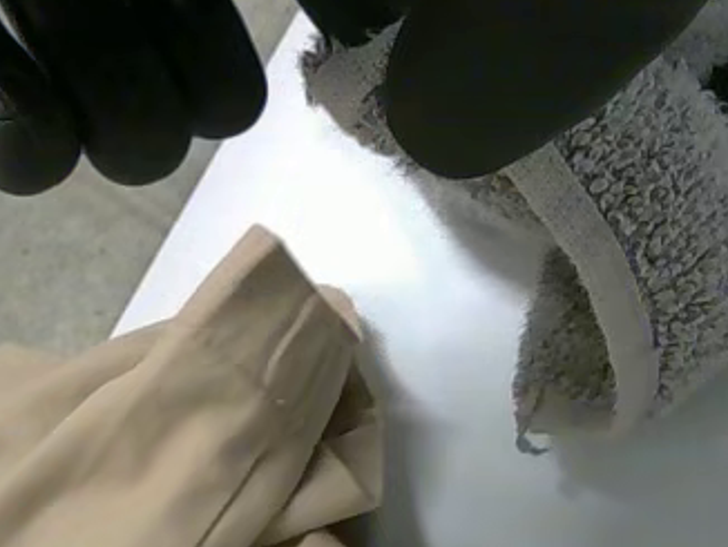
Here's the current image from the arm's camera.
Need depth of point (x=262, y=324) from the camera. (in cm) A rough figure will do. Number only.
22

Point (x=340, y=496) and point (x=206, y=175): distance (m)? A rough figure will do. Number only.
0.46

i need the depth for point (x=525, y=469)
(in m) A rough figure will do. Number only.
0.24

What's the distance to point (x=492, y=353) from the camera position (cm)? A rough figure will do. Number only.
28

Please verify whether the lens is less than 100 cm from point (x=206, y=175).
yep

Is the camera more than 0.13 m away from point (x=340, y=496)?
yep

